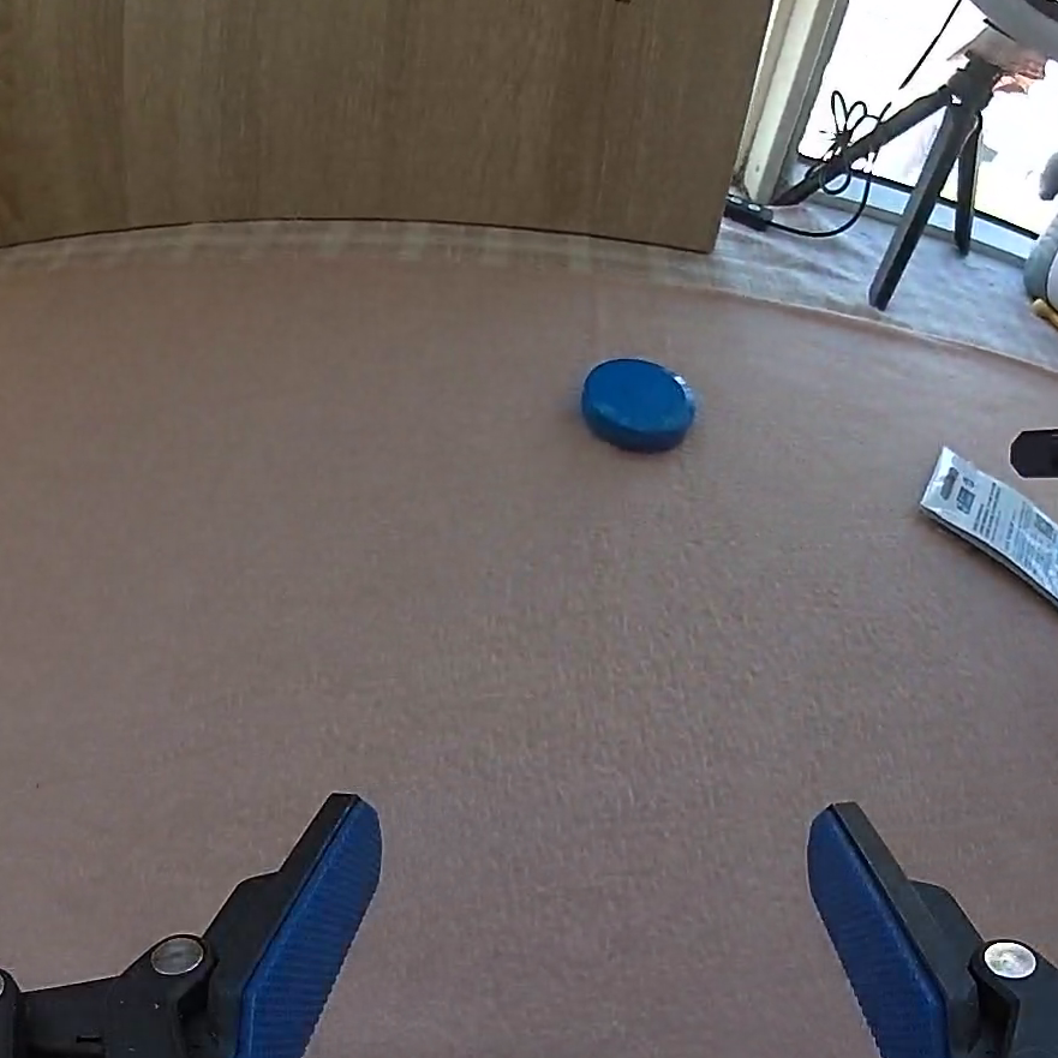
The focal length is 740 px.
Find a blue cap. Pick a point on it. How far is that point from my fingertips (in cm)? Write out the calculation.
Where the fingertips would meet: at (593, 800), depth ~ 13.1 cm
Blue cap: at (640, 404), depth ~ 30.7 cm
Forward = object depth - fingertip depth = 30.7 - 13.1 = 17.6 cm
Right of the fingertips ~ 2.0 cm
Down from the fingertips ~ -12.2 cm
Total distance = sqrt(forward**2 + right**2 + down**2) = sqrt(17.6**2 + 2.0**2 + (-12.2)**2) = 21.5 cm
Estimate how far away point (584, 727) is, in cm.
23.4
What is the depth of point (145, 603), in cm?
23.0
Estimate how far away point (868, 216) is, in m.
0.520
